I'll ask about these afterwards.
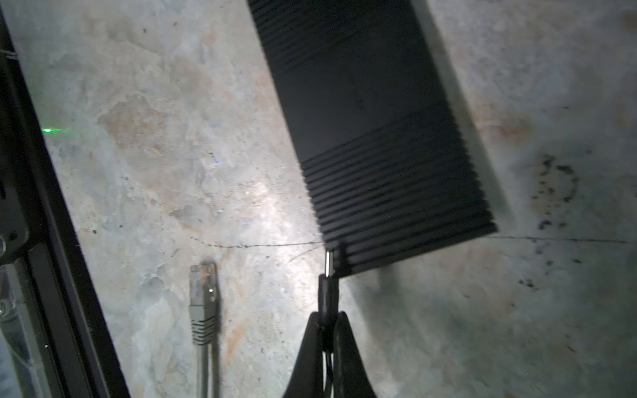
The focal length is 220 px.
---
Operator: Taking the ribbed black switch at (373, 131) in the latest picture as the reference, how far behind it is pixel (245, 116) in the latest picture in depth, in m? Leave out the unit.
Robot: 0.027
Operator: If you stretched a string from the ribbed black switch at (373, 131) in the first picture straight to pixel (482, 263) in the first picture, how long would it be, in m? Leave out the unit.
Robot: 0.078
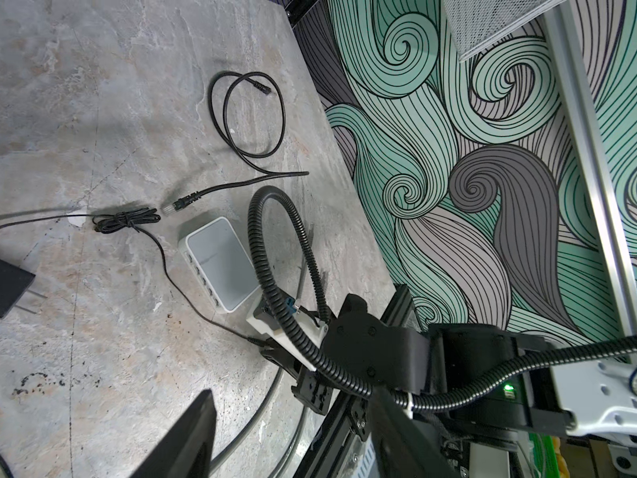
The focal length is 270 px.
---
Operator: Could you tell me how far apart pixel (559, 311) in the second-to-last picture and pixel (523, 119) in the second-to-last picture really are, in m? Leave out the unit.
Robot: 0.082
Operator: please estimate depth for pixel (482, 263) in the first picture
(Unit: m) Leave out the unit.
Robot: 0.106
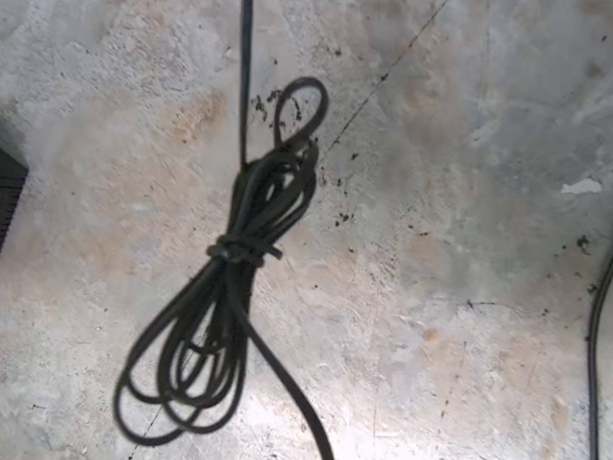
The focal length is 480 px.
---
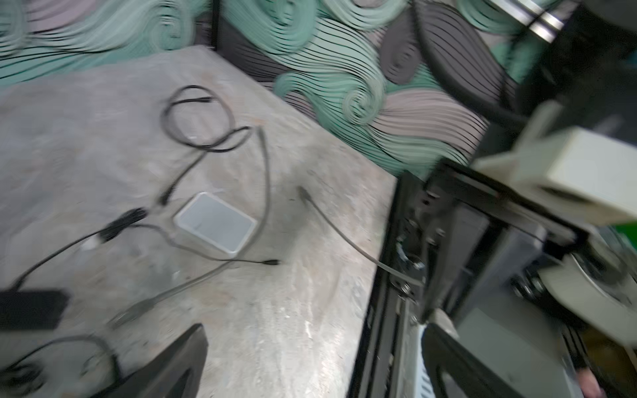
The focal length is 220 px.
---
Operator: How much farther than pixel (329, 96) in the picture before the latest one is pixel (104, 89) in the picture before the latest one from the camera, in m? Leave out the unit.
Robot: 0.037
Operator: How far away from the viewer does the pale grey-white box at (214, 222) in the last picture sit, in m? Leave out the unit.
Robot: 0.353
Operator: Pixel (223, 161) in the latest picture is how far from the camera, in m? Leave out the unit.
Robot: 0.457
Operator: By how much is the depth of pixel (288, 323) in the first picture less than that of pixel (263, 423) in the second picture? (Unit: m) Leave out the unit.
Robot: 0.217
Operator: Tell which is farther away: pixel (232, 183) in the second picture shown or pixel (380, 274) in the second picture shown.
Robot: pixel (380, 274) in the second picture shown
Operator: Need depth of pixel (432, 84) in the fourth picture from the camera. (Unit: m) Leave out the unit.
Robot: 0.577
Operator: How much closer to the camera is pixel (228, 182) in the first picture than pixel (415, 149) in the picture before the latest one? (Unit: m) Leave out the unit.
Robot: 0.033
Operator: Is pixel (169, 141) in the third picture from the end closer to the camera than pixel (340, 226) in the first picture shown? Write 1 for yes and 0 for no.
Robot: 0
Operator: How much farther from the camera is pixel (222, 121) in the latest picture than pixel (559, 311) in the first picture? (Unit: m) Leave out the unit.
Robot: 0.423
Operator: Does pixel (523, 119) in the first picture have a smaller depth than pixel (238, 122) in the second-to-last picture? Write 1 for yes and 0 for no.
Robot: 1
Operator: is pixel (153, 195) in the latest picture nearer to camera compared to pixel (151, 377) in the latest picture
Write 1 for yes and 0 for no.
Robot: 0
